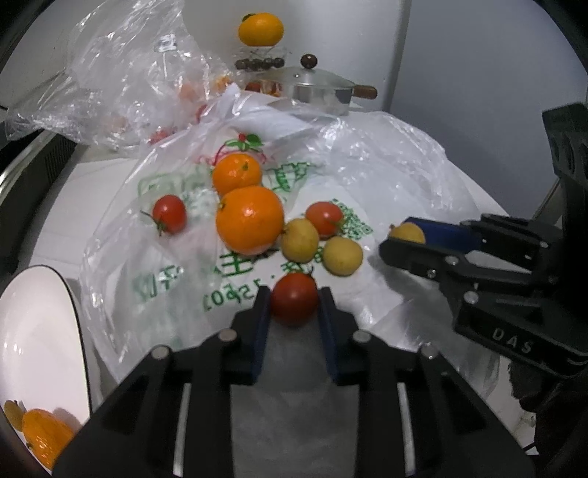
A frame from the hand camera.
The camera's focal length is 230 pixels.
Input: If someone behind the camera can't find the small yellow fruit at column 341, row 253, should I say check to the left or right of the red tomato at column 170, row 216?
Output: Right
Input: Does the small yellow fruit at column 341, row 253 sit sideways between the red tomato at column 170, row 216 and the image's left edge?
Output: No
